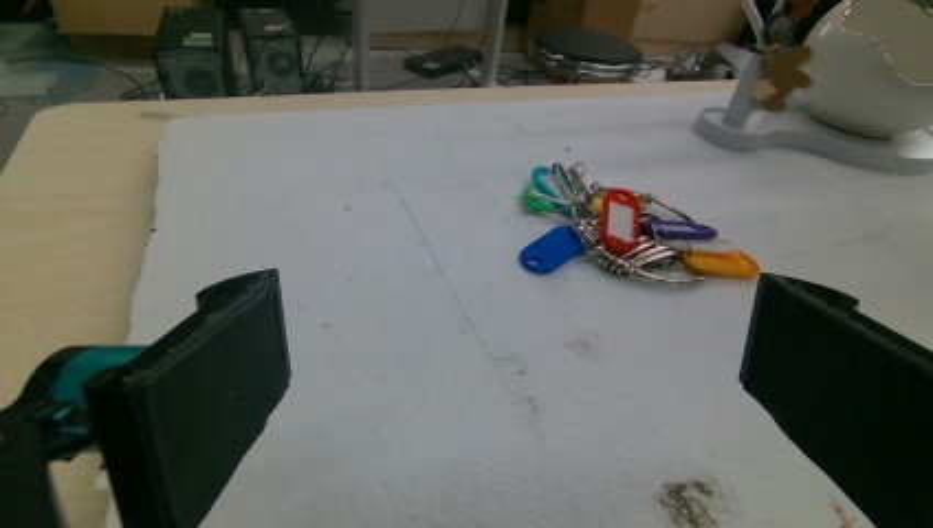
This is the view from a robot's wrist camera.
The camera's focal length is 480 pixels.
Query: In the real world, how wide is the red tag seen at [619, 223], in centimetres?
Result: ~2.2 centimetres
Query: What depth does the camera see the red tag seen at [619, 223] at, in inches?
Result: ~10.4 inches
